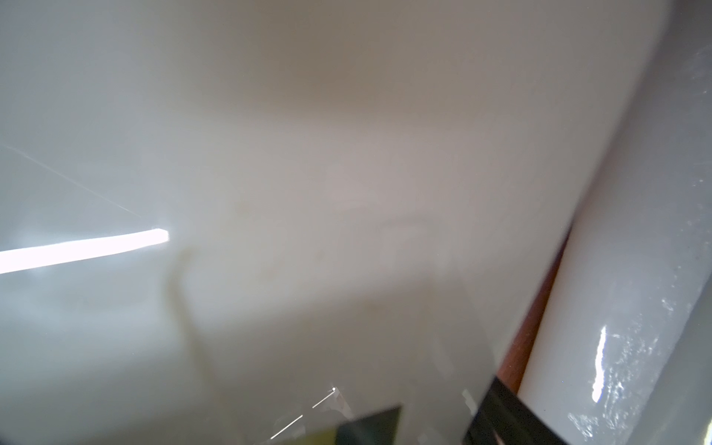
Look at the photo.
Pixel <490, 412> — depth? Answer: 6.8cm
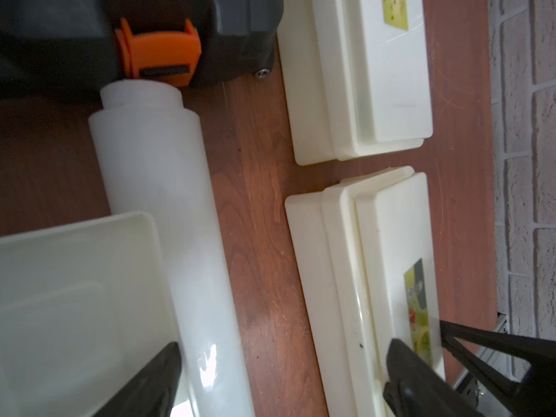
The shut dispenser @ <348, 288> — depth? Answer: 16.4cm
